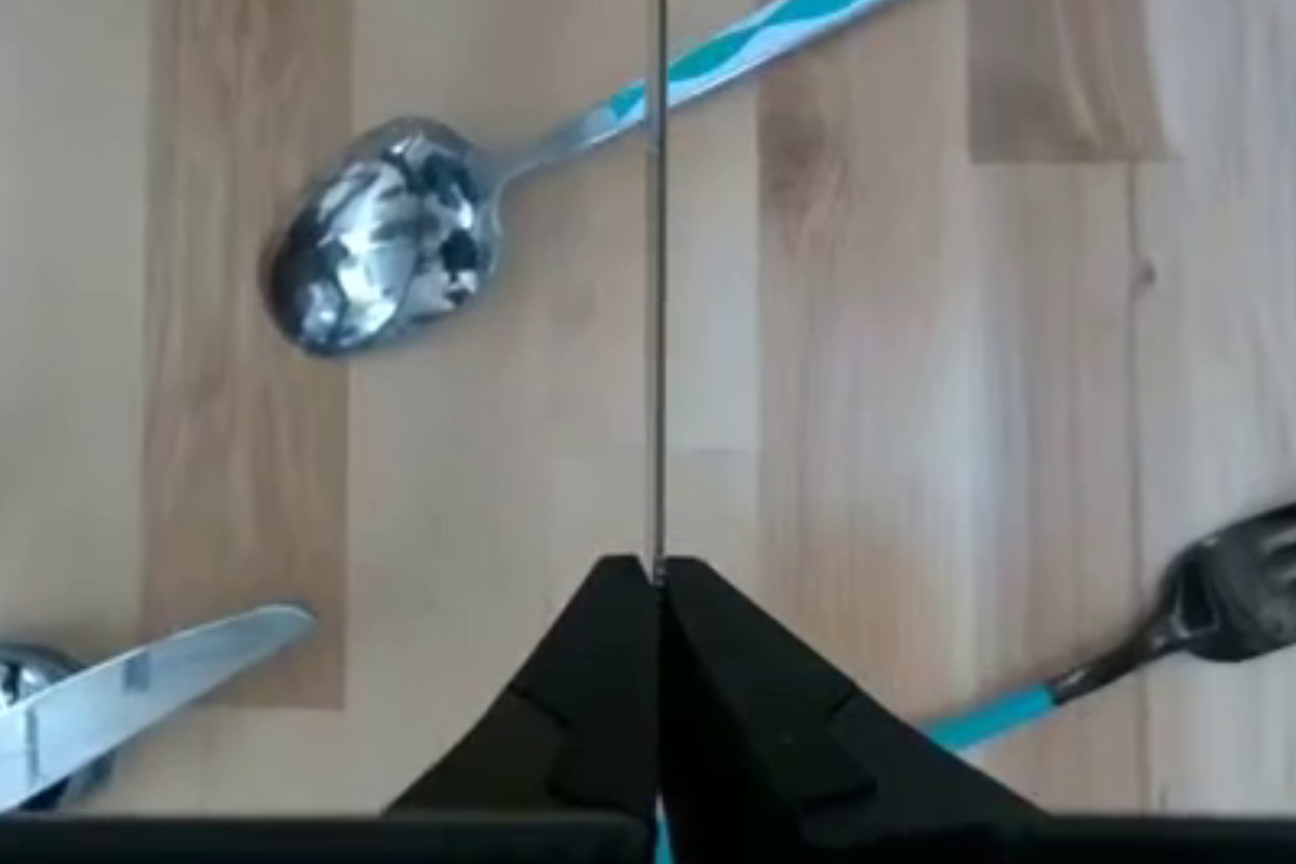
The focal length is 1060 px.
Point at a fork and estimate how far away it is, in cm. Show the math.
Pixel: (1258, 596)
Endpoints: (1223, 530), (1261, 654)
Size in pixels = sqrt((1261 - 1223)**2 + (654 - 530)**2) = 130 px
Actual size ~ 2.5 cm
Distance from the camera = focal length * actual size / size in pixels = 1060 * 2.5 / 130 = 20.4 cm
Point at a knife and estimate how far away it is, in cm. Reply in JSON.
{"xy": [73, 722], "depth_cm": 21.0}
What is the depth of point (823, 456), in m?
0.219
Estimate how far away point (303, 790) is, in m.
0.225
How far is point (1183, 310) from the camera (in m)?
0.213
